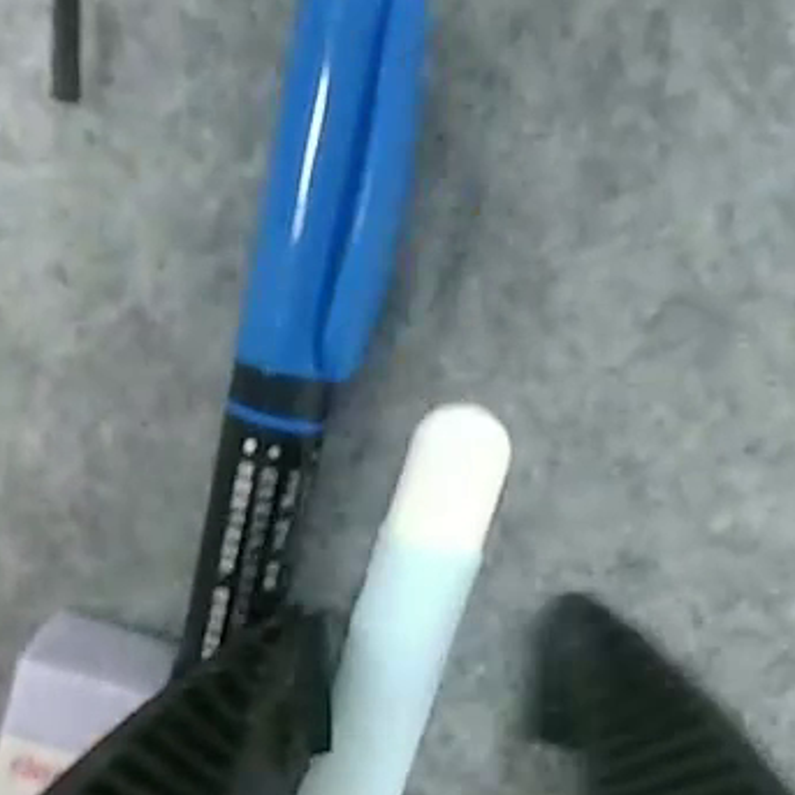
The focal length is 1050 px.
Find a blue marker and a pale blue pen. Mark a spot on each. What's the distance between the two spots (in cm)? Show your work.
Blue marker: at (339, 188), depth ≈ 10.0 cm
Pale blue pen: at (404, 652), depth ≈ 11.9 cm
Difference in the image plane ≈ 4.7 cm
Depth difference = 11.9 - 10.0 = 1.9 cm
Straight-line distance = √(difference in the image plane² + depth difference²) = √(4.7² + 1.9²) = 5.1 cm
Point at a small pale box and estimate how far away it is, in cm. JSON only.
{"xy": [49, 712], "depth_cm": 11.0}
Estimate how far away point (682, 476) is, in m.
0.12
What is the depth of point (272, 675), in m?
0.11
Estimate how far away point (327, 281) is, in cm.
10.3
